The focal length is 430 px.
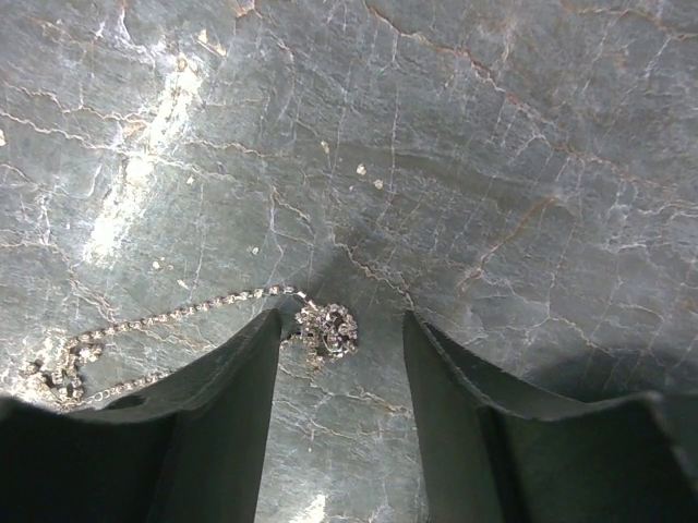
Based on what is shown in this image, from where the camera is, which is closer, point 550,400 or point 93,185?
point 550,400

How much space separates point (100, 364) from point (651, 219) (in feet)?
0.664

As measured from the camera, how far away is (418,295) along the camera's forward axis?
0.491 feet

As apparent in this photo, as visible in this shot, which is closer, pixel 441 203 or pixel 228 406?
pixel 228 406

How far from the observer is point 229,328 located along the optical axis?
0.155 meters

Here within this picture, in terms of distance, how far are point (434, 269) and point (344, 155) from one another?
4.9 centimetres

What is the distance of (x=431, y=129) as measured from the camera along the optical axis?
0.434ft

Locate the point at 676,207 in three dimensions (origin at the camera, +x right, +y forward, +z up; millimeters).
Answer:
(109, 139, 18)

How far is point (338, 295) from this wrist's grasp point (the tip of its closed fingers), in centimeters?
0.9

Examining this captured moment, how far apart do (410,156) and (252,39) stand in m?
0.059

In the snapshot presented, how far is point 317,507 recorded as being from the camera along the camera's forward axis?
7.09 inches

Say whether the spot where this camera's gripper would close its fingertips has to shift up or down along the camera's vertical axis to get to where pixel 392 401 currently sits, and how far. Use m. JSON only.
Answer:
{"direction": "down", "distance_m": 0.032}

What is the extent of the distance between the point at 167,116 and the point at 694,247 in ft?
0.587

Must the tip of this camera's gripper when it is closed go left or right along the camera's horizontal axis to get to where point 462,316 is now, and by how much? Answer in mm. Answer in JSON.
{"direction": "right", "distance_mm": 43}

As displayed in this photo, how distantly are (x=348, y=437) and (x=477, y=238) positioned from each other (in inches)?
3.64

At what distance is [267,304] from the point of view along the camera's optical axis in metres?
0.151

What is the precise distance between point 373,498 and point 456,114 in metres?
0.154

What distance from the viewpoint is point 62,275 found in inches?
5.86

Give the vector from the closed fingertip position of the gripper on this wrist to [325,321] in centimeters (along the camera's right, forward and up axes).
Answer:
(-0.6, 0.3, 0.0)

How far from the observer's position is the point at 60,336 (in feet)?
0.513

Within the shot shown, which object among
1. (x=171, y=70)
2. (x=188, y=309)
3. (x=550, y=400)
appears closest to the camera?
(x=550, y=400)

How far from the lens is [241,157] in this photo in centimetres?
13.6

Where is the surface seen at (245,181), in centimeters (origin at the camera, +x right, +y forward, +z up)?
(-3.3, 13.8, 2.6)

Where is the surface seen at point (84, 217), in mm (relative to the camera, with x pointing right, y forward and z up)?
(-88, 142, 15)

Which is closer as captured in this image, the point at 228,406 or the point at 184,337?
the point at 228,406

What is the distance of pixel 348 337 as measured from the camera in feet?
0.505

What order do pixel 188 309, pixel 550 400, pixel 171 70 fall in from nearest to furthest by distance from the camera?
pixel 550 400
pixel 171 70
pixel 188 309
